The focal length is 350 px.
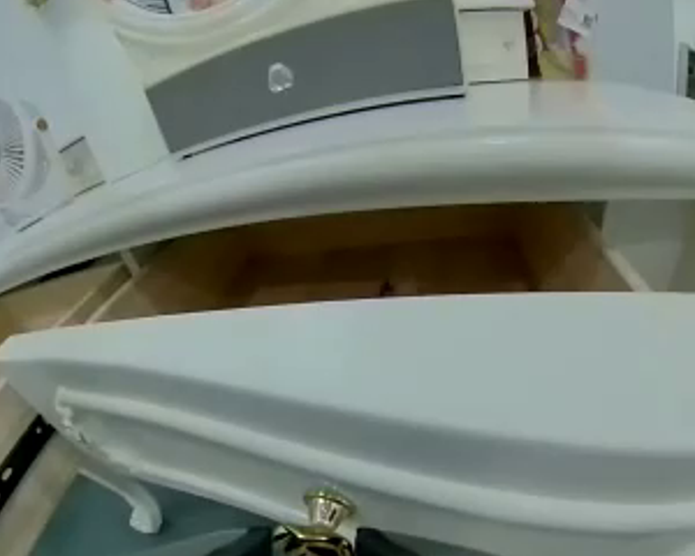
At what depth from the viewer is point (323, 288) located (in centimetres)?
32.2

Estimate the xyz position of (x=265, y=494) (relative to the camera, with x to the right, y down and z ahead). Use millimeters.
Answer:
(-32, 85, 118)

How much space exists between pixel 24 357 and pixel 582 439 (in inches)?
8.87

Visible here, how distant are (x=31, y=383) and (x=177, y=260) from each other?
172mm

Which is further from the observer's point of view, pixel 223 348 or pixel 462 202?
pixel 462 202

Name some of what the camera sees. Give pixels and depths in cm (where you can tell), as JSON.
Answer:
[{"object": "half-open drawer", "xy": [492, 404], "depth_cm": 8.4}, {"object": "brass knob", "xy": [313, 520]}]

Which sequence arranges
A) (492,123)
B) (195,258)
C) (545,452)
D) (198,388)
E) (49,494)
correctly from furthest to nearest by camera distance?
1. (195,258)
2. (49,494)
3. (492,123)
4. (198,388)
5. (545,452)

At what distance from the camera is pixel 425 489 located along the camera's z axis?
8.8 cm

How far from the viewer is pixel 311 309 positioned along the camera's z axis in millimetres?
110

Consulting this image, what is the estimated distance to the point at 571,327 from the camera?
0.091 m

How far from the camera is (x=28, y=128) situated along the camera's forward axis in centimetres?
33.4

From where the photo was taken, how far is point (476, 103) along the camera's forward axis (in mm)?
201

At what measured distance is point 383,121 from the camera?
18.9 cm

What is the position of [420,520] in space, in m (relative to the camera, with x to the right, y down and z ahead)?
(0.025, 0.076, 0.094)

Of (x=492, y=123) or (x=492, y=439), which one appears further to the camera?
(x=492, y=123)

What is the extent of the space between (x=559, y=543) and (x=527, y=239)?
0.844 ft

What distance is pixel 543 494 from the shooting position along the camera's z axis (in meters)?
0.078

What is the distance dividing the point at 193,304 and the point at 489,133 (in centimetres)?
26.8
